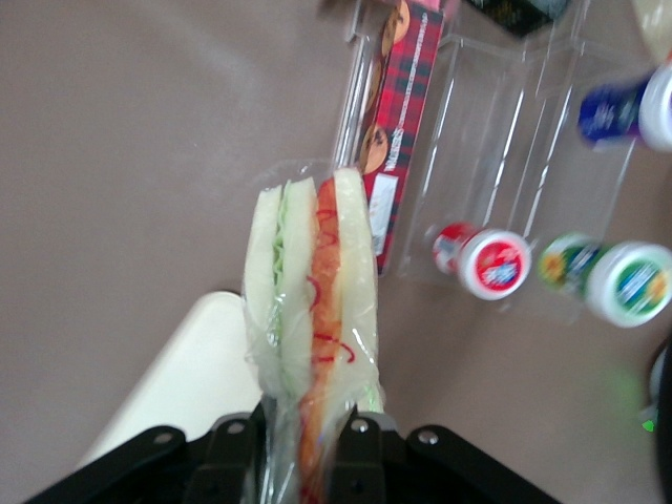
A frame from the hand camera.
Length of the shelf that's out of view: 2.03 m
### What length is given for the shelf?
2.03 m

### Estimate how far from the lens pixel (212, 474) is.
Roughly 0.083 metres.

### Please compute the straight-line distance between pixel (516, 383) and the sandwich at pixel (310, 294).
Best guess: 0.501 metres.

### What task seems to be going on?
Picking up or moving a wrapped sandwich

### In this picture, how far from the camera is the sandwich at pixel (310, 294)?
0.150 metres from the camera.

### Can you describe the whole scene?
A black gripper holds a plastic-wrapped sandwich above a plain greyish-brown surface. Beyond it are a red plaid box with cookies pictured on it, a clear plastic tray and some small bottles with white lids. The view is tilted and a bit blurry.

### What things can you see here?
A wrapped sandwich, a red plaid box, a clear plastic tray, three small containers with white lids and a black gripper are in view.

